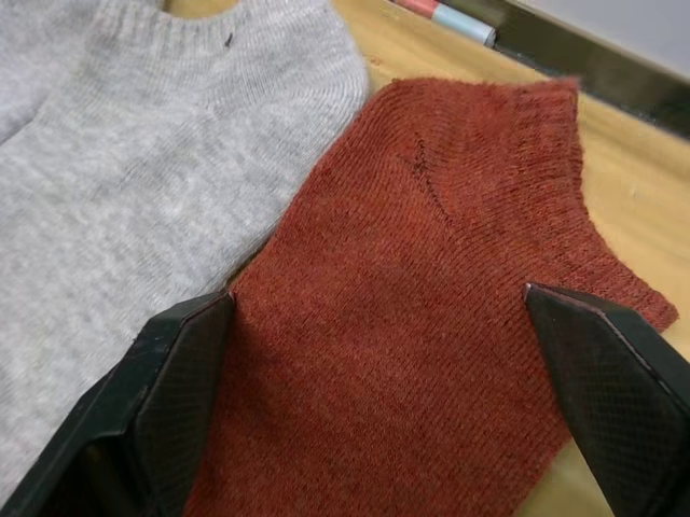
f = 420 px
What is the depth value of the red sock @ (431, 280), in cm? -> 10.1 cm or so.
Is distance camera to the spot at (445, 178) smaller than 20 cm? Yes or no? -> Yes.
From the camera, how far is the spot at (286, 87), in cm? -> Around 12.1 cm.
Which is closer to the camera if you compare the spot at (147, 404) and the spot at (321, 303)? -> The spot at (147, 404) is in front.
